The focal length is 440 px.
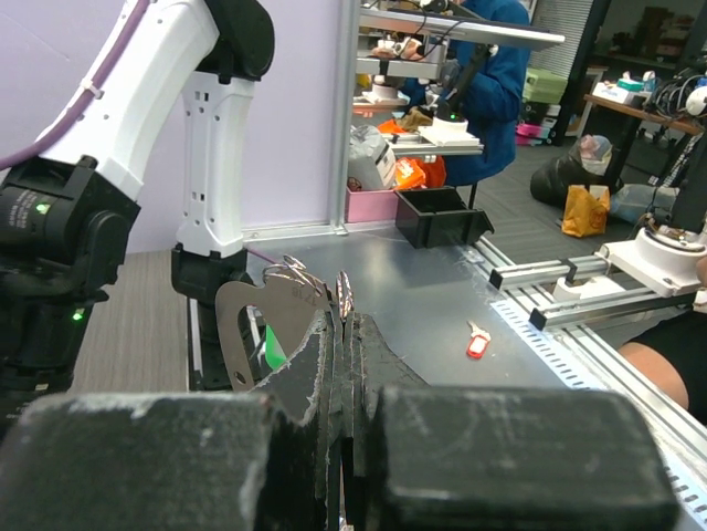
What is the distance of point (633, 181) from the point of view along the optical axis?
3.353 m

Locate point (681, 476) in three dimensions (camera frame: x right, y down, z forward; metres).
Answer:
(0.362, 0.231, 0.476)

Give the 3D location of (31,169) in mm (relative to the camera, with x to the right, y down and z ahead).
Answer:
(-222, -67, 295)

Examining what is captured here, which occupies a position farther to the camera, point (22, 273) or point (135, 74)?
point (135, 74)

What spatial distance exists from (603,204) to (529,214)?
468 millimetres

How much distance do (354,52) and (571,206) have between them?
2.595 meters

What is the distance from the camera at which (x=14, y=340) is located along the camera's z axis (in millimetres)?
276

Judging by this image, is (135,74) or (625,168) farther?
(625,168)

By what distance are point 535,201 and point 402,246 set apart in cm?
278.7

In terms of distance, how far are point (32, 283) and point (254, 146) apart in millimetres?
554

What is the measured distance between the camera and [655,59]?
3988 mm

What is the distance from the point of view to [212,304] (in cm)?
53.9

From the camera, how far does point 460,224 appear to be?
84.2 cm

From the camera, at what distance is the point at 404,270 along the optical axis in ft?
2.575

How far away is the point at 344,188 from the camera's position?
87.3cm

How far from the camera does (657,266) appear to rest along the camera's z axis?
2.504ft

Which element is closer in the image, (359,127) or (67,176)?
(67,176)
